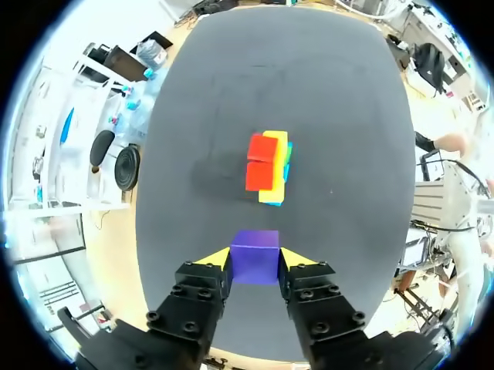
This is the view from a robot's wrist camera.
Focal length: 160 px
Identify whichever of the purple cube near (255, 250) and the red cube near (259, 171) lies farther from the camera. The red cube.
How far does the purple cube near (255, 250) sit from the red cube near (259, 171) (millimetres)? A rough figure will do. ~104 mm.
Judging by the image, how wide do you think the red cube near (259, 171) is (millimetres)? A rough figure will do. ~29 mm.
